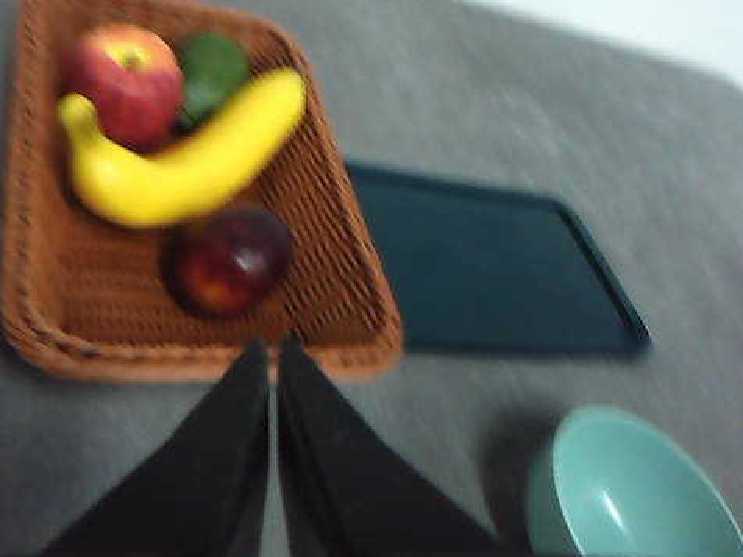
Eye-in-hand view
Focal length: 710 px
<question>If this photo were placed immediately to the right of another photo, would the yellow banana be closer to the join than to this photo's outer edge?</question>
<answer>Yes</answer>
<question>With the camera held level facing south, which way from centre lies the yellow banana, east or west?</question>
<answer>East</answer>
<question>Someone mistakenly called the smaller of these two the bigger one. Which did they call bigger, the plum or the wicker basket at (x=86, y=312)?</question>
<answer>The plum</answer>
